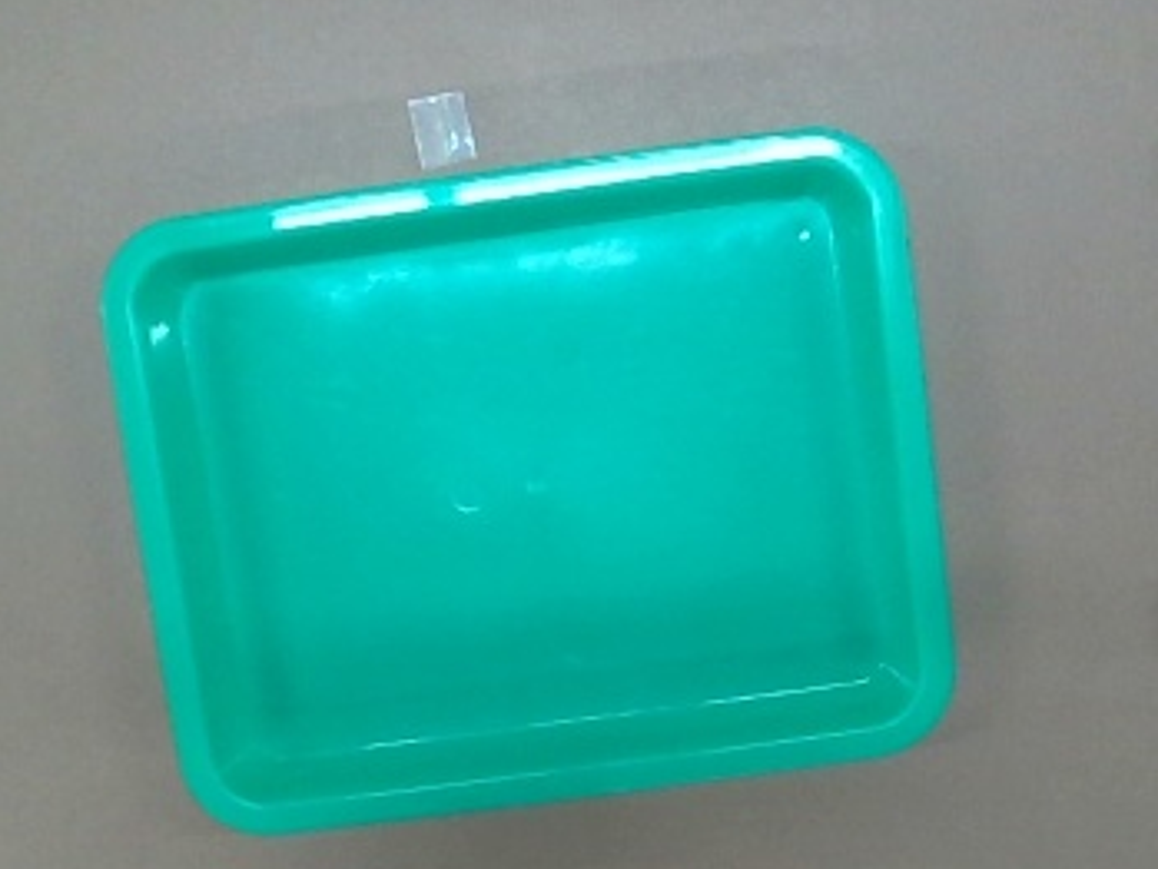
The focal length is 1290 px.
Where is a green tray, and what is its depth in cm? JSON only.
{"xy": [532, 469], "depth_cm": 56.6}
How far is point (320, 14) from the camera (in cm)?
54.5
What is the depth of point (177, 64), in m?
0.548
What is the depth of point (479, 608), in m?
0.573
